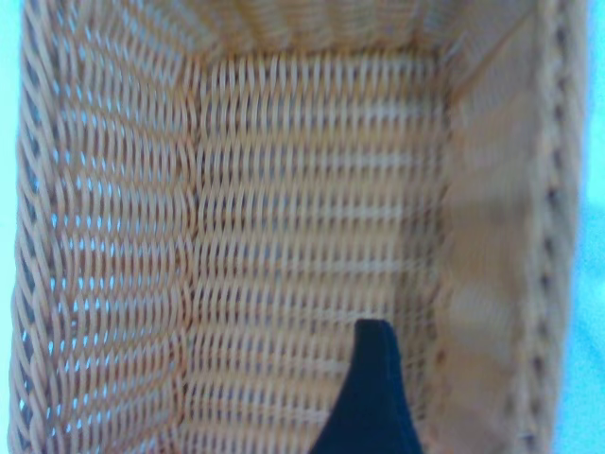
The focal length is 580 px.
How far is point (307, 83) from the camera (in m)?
0.287
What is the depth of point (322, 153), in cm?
28.6
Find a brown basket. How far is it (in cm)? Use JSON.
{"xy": [302, 236], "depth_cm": 28.7}
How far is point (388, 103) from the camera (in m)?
0.278
